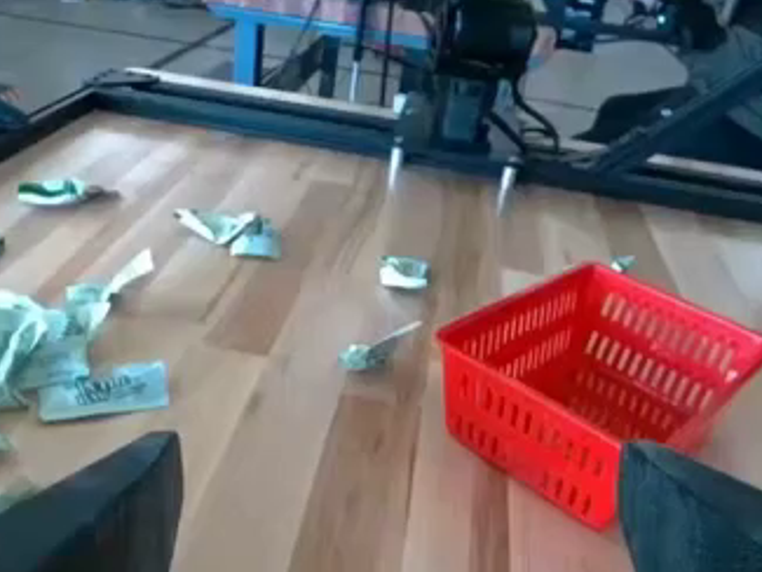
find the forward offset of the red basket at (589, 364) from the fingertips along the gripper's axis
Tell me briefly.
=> Estimated 32.5 centimeters.
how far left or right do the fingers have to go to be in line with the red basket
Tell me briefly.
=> 13.5 centimeters to the right or so.
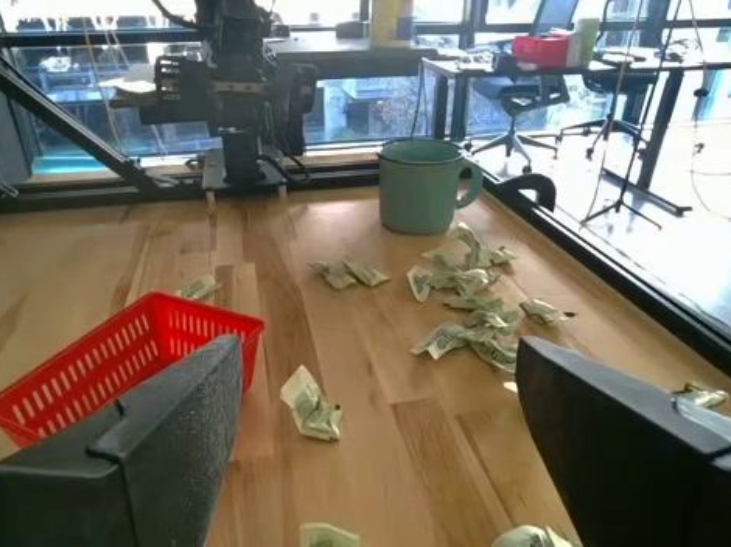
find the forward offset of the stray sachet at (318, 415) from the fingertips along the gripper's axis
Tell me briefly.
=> Estimated 21.9 centimeters.
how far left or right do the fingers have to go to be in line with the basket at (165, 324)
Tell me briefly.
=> 15.2 centimeters to the left or so.
